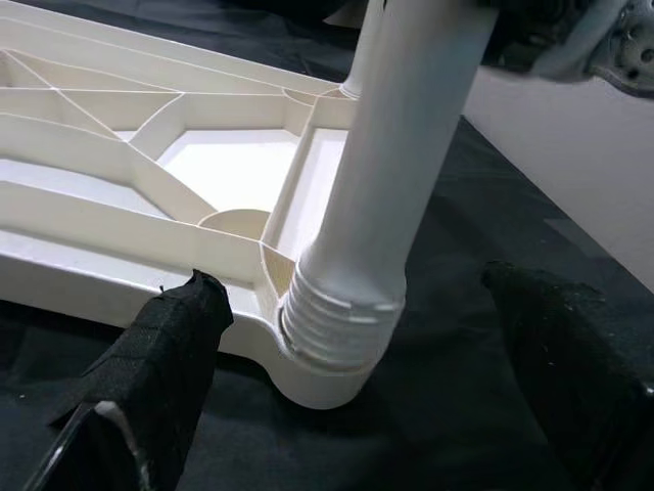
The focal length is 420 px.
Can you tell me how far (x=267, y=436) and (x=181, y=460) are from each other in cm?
10.2

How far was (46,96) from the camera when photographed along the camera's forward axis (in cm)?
28.6

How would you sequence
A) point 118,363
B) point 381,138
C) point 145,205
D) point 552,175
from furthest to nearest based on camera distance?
point 552,175 → point 145,205 → point 381,138 → point 118,363

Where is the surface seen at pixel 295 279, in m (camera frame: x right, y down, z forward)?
(-0.014, 0.014, 0.172)

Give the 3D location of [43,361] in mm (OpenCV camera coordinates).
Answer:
(-117, 47, 168)

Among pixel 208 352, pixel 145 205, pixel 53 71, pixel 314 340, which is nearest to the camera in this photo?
pixel 208 352

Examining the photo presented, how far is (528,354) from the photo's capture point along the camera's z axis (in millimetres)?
83

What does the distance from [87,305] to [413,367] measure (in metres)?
0.158

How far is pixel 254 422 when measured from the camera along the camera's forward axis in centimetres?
17.0

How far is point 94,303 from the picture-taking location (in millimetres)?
178

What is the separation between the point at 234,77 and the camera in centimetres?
38.5

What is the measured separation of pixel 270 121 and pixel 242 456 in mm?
291

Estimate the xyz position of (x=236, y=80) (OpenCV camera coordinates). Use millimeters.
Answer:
(-88, -156, 386)

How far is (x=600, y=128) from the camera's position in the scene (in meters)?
0.397

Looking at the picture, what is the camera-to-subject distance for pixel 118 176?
10.50 inches

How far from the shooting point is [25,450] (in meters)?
0.143

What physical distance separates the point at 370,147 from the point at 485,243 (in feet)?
0.731

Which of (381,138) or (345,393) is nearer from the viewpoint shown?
(381,138)

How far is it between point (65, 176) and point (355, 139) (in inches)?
8.35

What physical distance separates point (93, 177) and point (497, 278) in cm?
26.2

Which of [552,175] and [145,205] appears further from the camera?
[552,175]

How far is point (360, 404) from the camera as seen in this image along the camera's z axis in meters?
0.190

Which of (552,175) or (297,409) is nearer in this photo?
(297,409)
